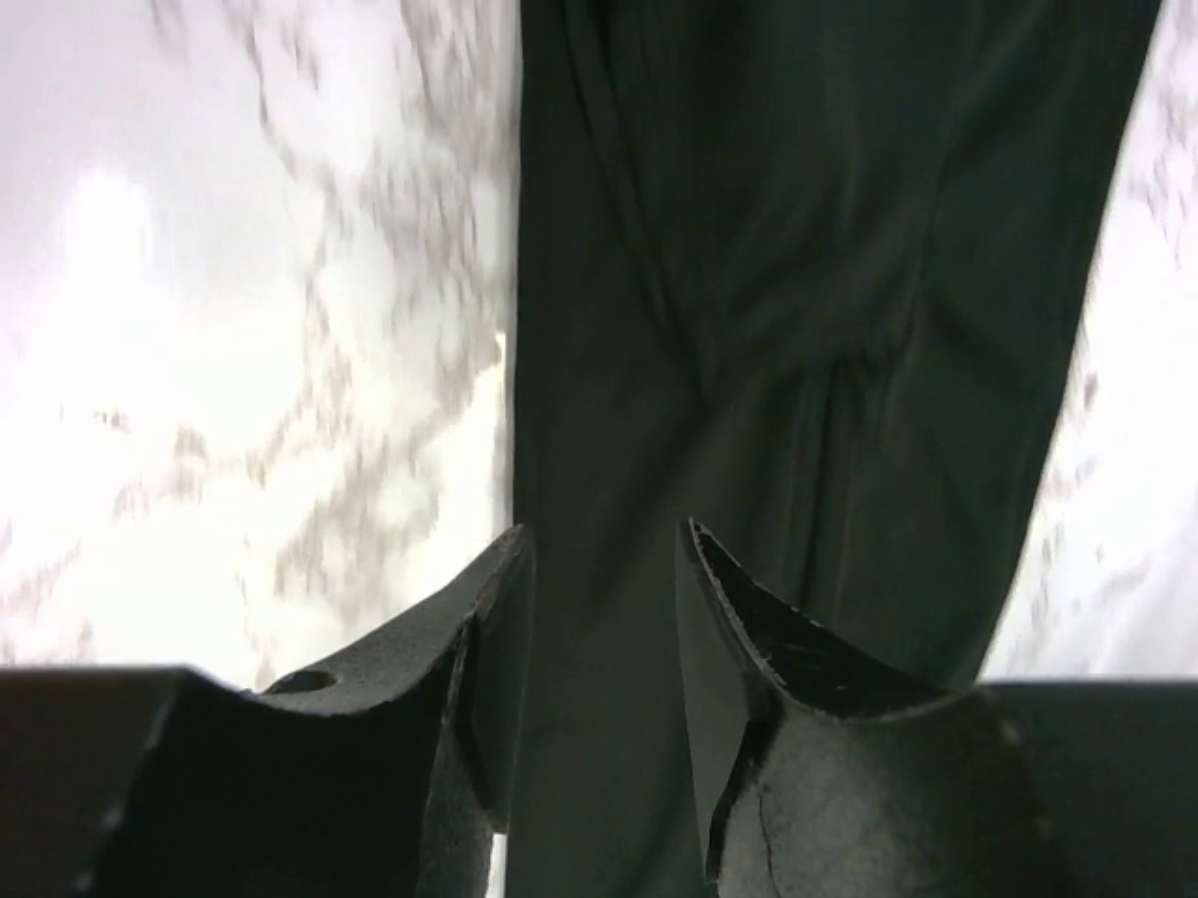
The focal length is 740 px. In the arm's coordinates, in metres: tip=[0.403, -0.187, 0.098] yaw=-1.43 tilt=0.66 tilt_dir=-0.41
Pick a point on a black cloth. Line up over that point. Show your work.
Black cloth: pixel (809, 216)
Spot straight below the gripper: (502, 434)
Gap right in the image ≈ 0.097 m
Gap up in the image ≈ 0.062 m
Image right, in the arm's axes = (cos(yaw), sin(yaw)) = (cos(-1.43), sin(-1.43)) = (0.140, -0.990)
Image up, in the arm's axes = (-sin(yaw), cos(yaw)) = (0.990, 0.140)
Move = gap right × image right + gap up × image up = 0.097 × (0.140, -0.990) + 0.062 × (0.990, 0.140) = (0.075, -0.087) m
Target = tip + move = (0.403, -0.187) + (0.075, -0.087) = (0.478, -0.274) m
Length of the move = √(0.075² + (-0.087)²) = 0.115 m
Lined up to begin with (within 0.02 m)? 0.115 ≥ 0.02, so no
